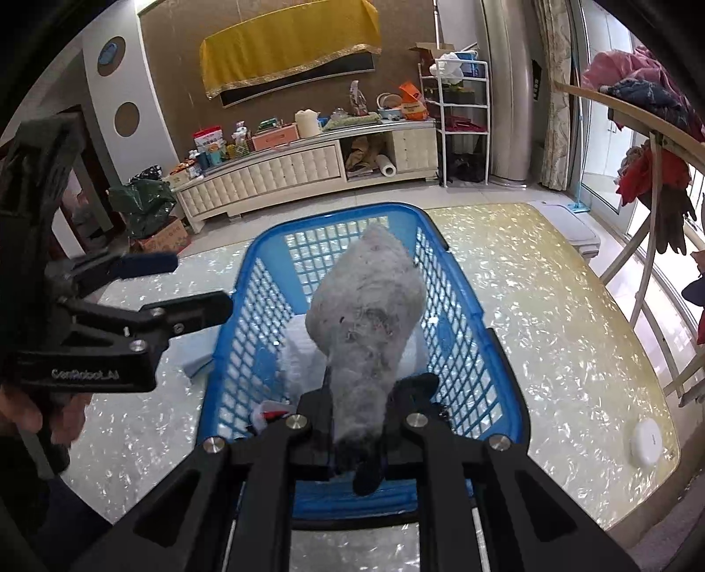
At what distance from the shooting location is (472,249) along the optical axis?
1.262 feet

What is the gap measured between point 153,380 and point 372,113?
5.344 ft

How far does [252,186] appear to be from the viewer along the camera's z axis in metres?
1.460

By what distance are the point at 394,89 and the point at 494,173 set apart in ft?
2.747

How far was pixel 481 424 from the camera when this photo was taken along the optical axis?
0.137 meters

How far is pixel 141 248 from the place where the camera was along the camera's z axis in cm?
160.7

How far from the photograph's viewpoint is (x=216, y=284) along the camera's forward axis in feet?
1.443

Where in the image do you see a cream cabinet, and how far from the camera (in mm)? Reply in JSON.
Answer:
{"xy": [287, 176], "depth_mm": 1442}

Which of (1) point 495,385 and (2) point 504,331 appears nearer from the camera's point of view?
(1) point 495,385

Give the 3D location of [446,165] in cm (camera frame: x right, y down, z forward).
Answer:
(55.3, -81.1, 142.1)

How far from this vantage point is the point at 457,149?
1.498 metres

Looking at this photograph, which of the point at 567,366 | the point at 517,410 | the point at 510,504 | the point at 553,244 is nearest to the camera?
the point at 510,504

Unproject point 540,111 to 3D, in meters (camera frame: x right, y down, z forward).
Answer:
(1.170, -1.190, 1.071)

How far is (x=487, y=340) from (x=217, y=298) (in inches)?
5.66

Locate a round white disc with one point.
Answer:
[647, 442]

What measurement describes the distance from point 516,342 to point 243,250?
49.1 centimetres

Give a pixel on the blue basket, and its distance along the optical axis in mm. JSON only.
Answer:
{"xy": [494, 352], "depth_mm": 130}

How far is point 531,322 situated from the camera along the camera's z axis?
0.276 meters

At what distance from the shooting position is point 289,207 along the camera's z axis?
156.6cm

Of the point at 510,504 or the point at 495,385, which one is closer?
the point at 510,504
